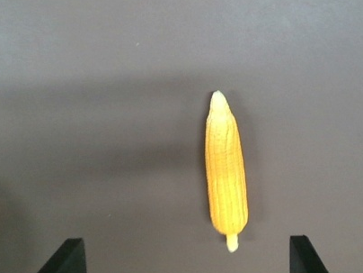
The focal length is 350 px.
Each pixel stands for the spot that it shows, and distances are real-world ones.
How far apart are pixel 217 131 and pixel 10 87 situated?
0.281 meters

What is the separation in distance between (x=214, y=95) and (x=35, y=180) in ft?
0.920

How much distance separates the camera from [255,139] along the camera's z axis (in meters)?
0.449

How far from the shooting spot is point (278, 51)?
0.413 meters

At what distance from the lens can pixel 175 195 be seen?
0.487 metres

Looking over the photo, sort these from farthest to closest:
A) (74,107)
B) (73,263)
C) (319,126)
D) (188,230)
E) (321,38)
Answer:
1. (188,230)
2. (74,107)
3. (319,126)
4. (321,38)
5. (73,263)

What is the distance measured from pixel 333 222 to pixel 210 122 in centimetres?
22.4

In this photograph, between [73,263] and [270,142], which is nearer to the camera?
[73,263]

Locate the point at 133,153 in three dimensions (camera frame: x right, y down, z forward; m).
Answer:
(-0.064, 0.022, 0.477)

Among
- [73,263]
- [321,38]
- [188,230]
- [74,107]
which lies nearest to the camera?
[73,263]

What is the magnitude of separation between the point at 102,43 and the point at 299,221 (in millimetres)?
351

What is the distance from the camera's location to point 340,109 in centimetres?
42.2

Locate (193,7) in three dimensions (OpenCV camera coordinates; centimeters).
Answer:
(1.5, -15.6, 41.3)

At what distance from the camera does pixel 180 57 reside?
1.418 ft

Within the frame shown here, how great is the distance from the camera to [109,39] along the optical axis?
1.437ft

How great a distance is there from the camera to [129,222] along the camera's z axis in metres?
0.507

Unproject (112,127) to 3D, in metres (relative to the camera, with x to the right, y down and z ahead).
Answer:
(-0.091, -0.013, 0.471)

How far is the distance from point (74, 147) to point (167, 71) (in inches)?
6.53

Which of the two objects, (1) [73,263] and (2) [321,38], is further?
(2) [321,38]

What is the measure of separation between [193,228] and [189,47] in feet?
0.817

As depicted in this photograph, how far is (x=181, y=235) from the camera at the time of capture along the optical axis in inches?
19.80

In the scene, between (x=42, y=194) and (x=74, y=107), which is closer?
(x=74, y=107)

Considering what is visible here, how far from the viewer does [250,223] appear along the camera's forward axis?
484mm
